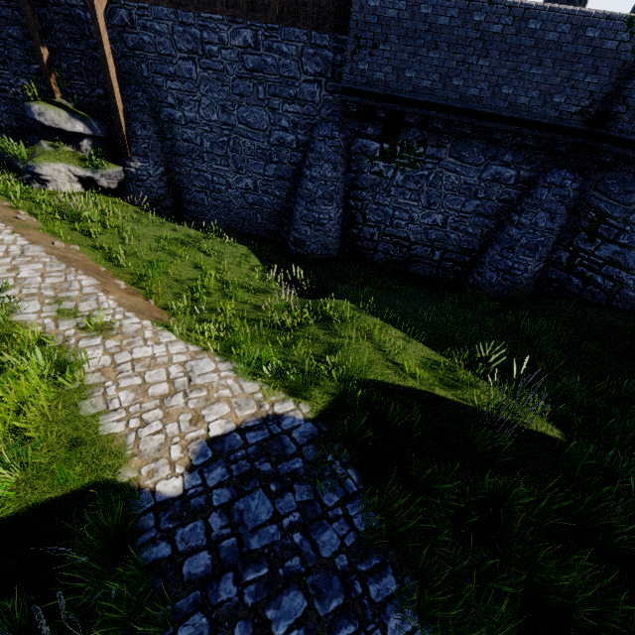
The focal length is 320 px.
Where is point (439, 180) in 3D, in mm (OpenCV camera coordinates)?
(4677, -5288, 12219)

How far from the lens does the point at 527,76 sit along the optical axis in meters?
9.52

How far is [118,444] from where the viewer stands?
180 inches

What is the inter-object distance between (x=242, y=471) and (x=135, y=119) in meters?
15.3

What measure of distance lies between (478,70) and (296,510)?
12.7 m

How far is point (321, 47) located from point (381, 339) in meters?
10.3

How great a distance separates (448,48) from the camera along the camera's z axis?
31.6ft

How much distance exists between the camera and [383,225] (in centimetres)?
1385

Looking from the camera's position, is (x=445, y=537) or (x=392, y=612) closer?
(x=392, y=612)

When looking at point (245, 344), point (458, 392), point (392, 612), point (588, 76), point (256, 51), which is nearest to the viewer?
point (392, 612)

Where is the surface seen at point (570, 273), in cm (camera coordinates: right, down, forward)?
(924, -162, 1162)

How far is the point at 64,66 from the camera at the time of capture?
42.5ft

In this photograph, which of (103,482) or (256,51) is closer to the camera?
(103,482)

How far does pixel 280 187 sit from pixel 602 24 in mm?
11046

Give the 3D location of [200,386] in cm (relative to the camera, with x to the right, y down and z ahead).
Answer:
(-206, 122, 560)

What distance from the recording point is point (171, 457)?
4520 millimetres

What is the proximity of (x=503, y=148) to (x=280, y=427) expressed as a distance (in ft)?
39.4

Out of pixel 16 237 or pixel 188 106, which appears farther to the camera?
pixel 188 106

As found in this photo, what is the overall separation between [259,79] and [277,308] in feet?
29.3

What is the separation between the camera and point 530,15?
879 centimetres

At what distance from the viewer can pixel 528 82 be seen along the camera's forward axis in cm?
959

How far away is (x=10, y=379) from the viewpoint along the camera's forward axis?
4.89 metres

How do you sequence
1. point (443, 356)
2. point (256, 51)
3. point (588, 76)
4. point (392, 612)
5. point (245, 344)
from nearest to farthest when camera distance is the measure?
1. point (392, 612)
2. point (245, 344)
3. point (443, 356)
4. point (588, 76)
5. point (256, 51)
